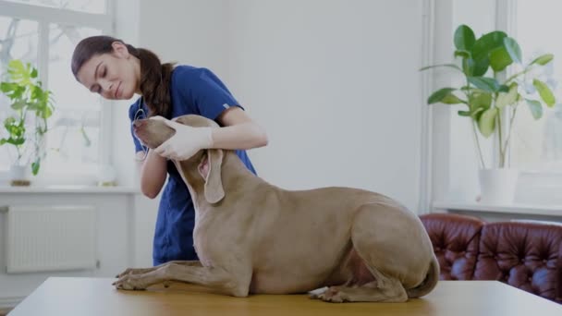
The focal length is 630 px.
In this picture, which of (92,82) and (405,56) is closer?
(92,82)

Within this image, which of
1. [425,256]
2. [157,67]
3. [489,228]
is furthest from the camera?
[489,228]

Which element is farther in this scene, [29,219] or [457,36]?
[29,219]

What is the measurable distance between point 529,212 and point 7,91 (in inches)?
131

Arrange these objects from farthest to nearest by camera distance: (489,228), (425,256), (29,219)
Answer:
(29,219)
(489,228)
(425,256)

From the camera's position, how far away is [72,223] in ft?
14.2

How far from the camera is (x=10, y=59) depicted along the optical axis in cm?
452

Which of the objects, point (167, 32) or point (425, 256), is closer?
point (425, 256)

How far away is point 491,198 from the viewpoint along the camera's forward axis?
3.17 meters

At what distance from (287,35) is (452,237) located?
2.07 m

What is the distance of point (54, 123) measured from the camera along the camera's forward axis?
4.65 m

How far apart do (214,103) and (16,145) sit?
3170 mm

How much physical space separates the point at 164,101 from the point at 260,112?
2.92m

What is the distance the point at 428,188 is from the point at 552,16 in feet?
3.68

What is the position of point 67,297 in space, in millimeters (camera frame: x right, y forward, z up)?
(-451, 1320, -293)

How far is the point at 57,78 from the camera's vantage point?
4648mm

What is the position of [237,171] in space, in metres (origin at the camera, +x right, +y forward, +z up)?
(-0.09, 1.35, -0.03)

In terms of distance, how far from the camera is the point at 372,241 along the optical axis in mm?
1254

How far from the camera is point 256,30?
4.66 m

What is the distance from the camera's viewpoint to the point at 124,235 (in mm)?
4574

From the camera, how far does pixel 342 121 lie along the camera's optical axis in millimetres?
3883

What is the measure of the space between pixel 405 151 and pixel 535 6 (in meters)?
1.05

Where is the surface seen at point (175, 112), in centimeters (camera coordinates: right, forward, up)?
(-30, 176, 13)
